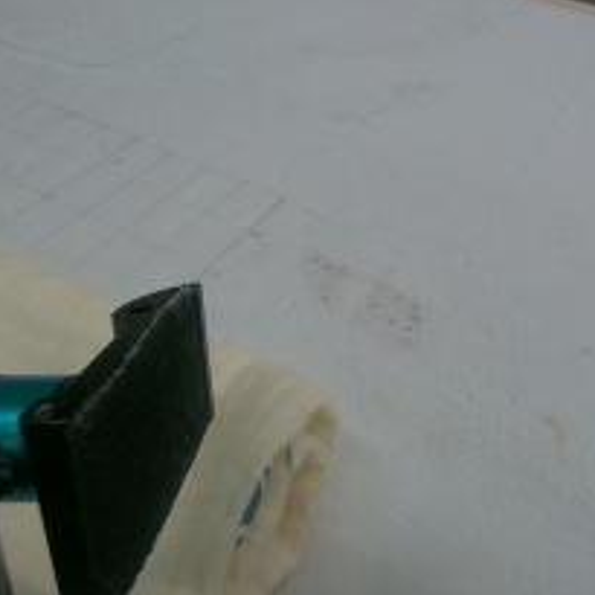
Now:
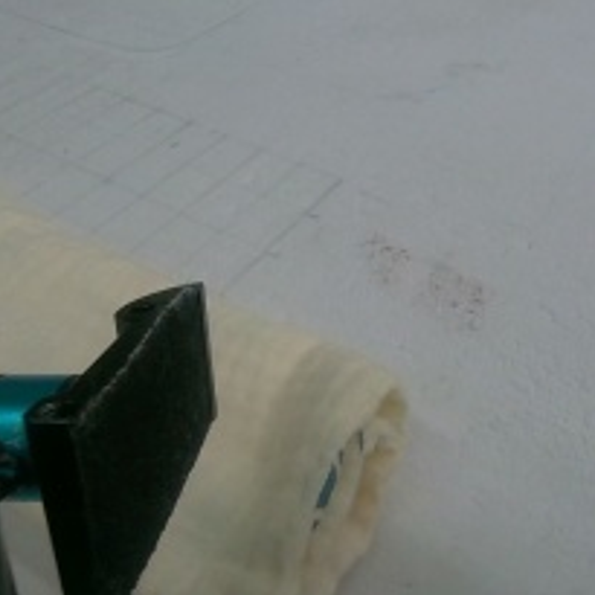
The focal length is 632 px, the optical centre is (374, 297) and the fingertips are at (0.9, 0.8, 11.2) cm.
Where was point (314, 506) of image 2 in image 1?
[239, 523]
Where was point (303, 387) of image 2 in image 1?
[235, 405]
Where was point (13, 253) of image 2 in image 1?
out of view
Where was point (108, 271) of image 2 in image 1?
[45, 289]
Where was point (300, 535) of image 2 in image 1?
[224, 552]
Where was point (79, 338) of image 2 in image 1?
[12, 357]
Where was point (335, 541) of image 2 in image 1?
[261, 557]
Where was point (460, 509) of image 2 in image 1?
[389, 523]
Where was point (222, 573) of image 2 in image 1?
[145, 592]
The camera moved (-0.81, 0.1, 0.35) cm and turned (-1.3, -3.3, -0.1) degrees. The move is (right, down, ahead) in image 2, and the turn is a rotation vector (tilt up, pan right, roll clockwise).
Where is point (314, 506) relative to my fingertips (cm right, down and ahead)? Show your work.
Match in image 1: (239, 523)
Lens distortion: small
Corrected for the turn = (239, 523) rotated by (1.3, 3.3, 0.1) degrees = (277, 504)
Disparity in x = 277 − 314 = -37 px
Pixels from centre = 277 − 374 = -97 px
Depth = (focal length × move right − pixels from centre × move ahead) ÷ disparity = (632 × (-0.81) − (-97) × 0.35) ÷ (-37) = (-511.92 − (-33.95)) ÷ (-37) = -477.97 ÷ (-37) = 12.9 cm
Right of the camera = (x − centre x) × depth ÷ focal length = (314 − 374) × 12.9 ÷ 632 = -1.2 cm
Down from the camera = (y − centre y) × depth ÷ focal length = (506 − 297) × 12.9 ÷ 632 = 4.3 cm
Offset = (right, down, depth) − fingertips = (-1.2, 4.3, 12.9) − (0.9, 0.8, 11.2) = (-2.1, 3.5, 1.7) cm
Between the fingers? no
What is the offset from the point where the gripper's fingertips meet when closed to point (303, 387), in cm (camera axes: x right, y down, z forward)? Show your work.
Match in image 1: (235, 405)
Lens distortion: small
Corrected for the turn = (235, 405) rotated by (1.3, 3.3, 0.1) degrees = (273, 389)
Disparity in x = 273 − 303 = -30 px
Pixels from centre = 273 − 374 = -101 px
Depth = (focal length × move right − pixels from centre × move ahead) ÷ disparity = (632 × (-0.81) − (-101) × 0.35) ÷ (-30) = (-511.92 − (-35.35)) ÷ (-30) = -476.57 ÷ (-30) = 15.9 cm
Right of the camera = (x − centre x) × depth ÷ focal length = (303 − 374) × 15.9 ÷ 632 = -1.8 cm
Down from the camera = (y − centre y) × depth ÷ focal length = (387 − 297) × 15.9 ÷ 632 = 2.3 cm
Offset = (right, down, depth) − fingertips = (-1.8, 2.3, 15.9) − (0.9, 0.8, 11.2) = (-2.7, 1.5, 4.7) cm
Between the fingers? no
